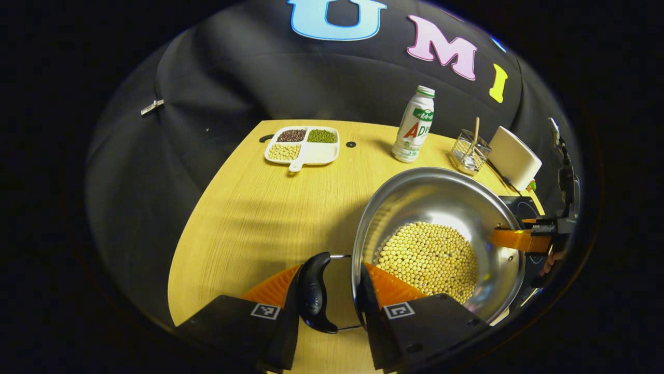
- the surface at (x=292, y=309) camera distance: 6 cm.
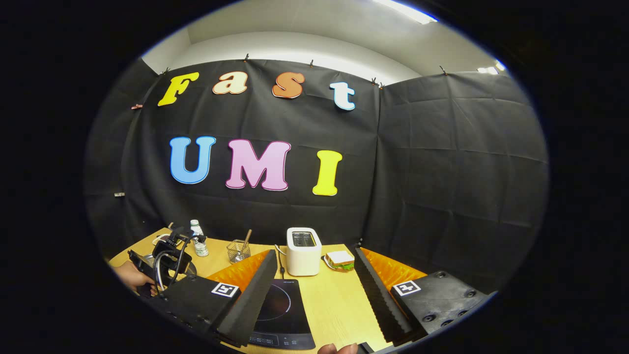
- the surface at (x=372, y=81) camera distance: 114 cm.
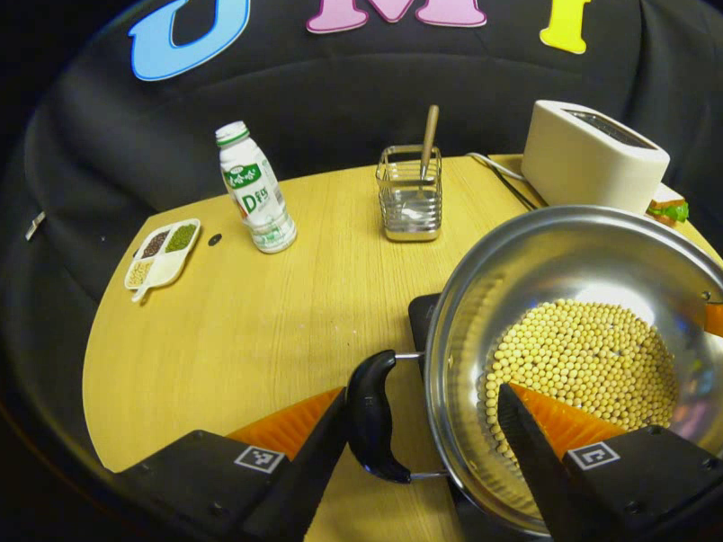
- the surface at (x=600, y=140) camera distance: 20 cm.
